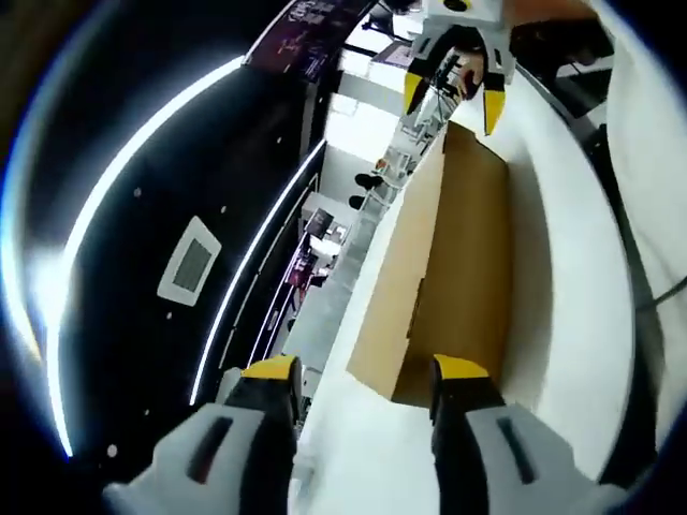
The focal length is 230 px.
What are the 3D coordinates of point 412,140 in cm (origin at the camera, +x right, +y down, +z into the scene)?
(113.9, -258.2, 429.0)

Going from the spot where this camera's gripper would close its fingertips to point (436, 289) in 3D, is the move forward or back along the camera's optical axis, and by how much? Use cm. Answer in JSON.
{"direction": "forward", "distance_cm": 2.6}

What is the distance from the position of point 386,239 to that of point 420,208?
2.265ft

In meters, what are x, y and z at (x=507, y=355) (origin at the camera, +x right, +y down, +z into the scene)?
(0.123, 0.079, 0.147)

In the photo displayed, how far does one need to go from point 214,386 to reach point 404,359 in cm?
554.3

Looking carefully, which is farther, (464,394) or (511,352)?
(511,352)

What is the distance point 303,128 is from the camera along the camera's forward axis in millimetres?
3910

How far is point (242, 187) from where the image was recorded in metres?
2.919

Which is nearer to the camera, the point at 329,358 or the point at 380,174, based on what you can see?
the point at 329,358

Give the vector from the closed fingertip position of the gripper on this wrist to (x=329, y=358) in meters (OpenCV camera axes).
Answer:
(-0.156, 0.460, 0.962)

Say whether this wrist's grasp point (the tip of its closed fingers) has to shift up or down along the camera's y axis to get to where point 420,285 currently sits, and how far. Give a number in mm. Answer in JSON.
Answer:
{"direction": "up", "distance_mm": 33}

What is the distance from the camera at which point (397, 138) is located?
4.407 m

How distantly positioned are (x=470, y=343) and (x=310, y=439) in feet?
2.666

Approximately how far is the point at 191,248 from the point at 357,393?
252.9 cm

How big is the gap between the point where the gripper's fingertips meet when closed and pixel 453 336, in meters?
0.070

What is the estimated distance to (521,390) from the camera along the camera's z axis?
0.377 ft

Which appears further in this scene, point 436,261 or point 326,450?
point 326,450

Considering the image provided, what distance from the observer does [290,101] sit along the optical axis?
298.3cm

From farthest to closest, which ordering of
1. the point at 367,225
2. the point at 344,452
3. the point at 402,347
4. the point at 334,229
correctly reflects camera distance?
the point at 334,229 > the point at 367,225 > the point at 344,452 > the point at 402,347

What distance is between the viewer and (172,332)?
2.106 m

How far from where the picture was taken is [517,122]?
0.754 ft

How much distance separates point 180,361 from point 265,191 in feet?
10.566

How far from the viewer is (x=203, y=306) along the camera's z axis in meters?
2.822

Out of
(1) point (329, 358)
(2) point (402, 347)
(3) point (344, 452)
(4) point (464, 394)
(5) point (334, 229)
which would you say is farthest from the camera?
(5) point (334, 229)

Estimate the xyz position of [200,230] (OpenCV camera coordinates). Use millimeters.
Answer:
(-1829, -344, 2110)

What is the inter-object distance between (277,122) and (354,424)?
388.0cm

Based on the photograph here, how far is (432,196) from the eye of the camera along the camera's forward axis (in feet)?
0.656
